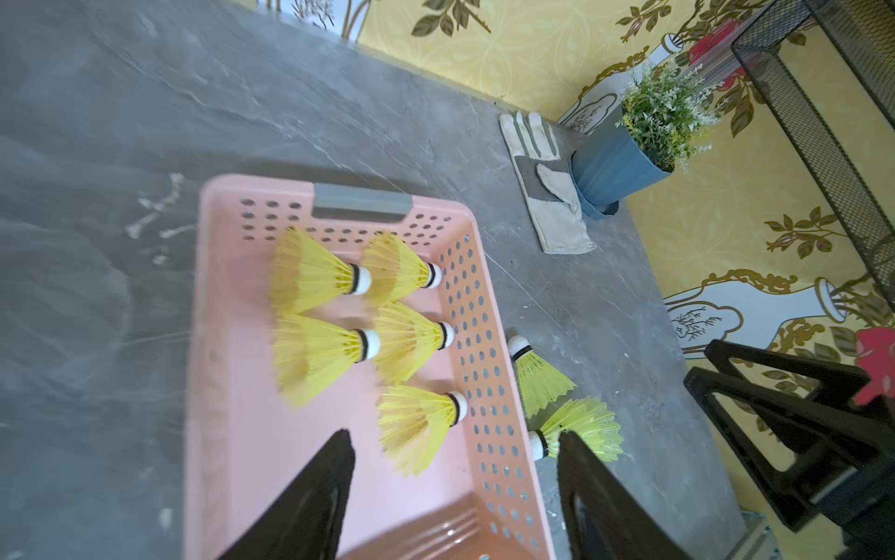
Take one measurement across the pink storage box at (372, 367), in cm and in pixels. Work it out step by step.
Physical span ≈ 21.4 cm
Edges: (189, 367), (511, 367)
Span in the image = 511 - 189 = 322 px
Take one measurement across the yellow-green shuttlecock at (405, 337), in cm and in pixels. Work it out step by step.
Physical span ≈ 6.1 cm
Edges: (380, 307), (425, 361)
Span in the image = √((425 - 380)² + (361 - 307)²) = 70 px
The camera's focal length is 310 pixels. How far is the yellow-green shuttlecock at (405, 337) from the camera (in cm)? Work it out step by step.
Depth = focal length × physical span / span in the image = 310 × 6.1 / 70 = 27.0 cm
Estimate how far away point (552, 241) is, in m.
0.478
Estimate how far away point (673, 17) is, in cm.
51.6
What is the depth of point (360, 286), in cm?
28.3
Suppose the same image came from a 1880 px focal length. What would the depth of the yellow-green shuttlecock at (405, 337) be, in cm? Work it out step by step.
Depth = focal length × physical span / span in the image = 1880 × 6.1 / 70 = 163.8 cm
